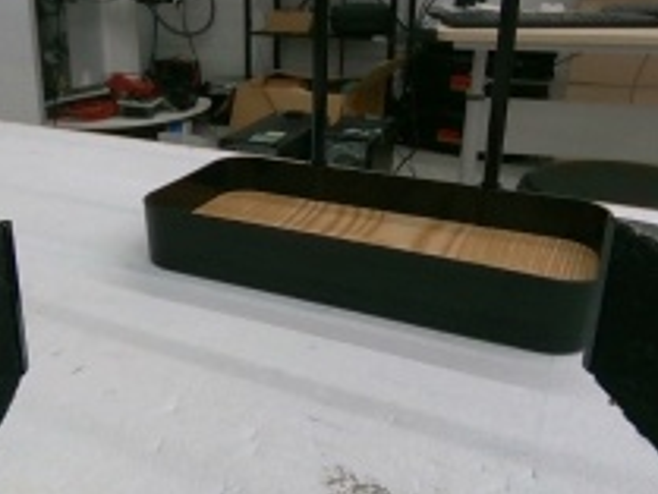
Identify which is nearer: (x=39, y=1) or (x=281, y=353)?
(x=281, y=353)

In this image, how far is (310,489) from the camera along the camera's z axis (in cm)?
19.0

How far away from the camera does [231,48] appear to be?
3.61m

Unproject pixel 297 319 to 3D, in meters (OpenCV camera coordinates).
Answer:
(-0.013, 0.029, 0.276)

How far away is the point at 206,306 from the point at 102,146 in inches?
10.87

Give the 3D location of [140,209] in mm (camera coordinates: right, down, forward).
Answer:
(-110, -22, 385)

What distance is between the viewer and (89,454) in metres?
0.20

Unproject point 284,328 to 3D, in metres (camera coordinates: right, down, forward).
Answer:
(-0.018, 0.032, 0.268)

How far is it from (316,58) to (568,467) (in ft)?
0.75

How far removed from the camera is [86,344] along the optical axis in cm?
25.0

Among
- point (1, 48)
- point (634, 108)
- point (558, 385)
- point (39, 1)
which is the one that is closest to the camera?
point (558, 385)

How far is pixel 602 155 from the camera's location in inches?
75.20

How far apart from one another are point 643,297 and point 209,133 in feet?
10.44

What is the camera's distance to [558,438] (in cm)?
21.8

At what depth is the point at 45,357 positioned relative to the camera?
239 millimetres

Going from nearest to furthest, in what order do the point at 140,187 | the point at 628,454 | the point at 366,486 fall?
1. the point at 366,486
2. the point at 628,454
3. the point at 140,187

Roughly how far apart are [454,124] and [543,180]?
71.54 inches

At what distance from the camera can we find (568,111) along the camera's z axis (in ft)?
6.14

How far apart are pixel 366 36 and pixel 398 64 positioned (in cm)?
23.8

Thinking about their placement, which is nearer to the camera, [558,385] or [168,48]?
[558,385]

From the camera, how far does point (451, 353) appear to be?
0.26 meters

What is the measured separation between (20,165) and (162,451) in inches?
13.18

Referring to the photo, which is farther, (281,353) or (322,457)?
(281,353)
